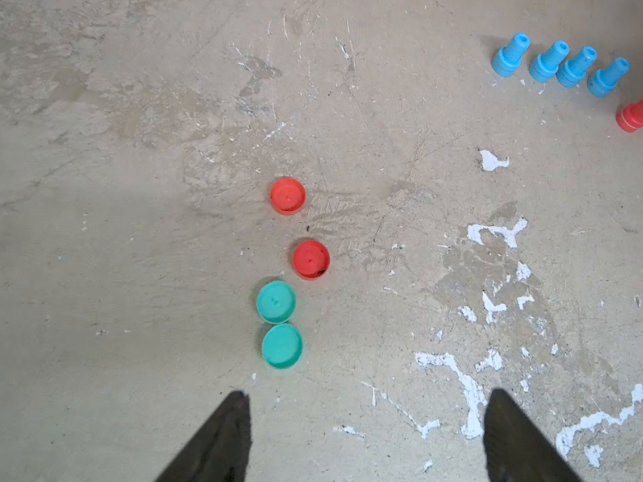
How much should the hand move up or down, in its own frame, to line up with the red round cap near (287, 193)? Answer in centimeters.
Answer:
4.2 centimeters down.
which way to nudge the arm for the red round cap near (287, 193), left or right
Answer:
Left.
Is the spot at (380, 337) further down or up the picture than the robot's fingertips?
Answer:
Up.
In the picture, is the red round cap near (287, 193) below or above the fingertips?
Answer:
Above.
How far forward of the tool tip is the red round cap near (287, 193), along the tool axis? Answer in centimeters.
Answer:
19.8 centimeters.
